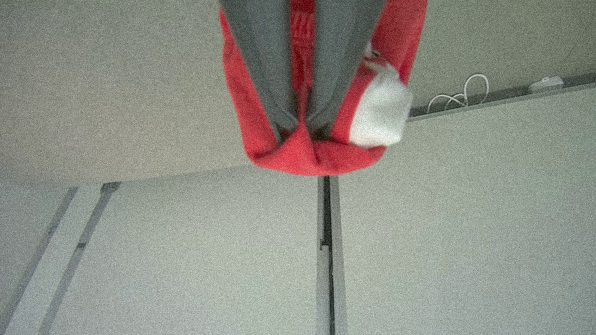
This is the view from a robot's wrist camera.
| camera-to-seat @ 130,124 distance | 0.419m |
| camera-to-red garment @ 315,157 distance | 0.082m |
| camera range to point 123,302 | 0.756m |
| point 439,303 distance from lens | 0.514m |
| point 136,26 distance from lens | 0.271m |
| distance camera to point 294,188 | 0.815m |
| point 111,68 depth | 0.317m |
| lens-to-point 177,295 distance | 0.715m |
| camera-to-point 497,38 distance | 0.615m |
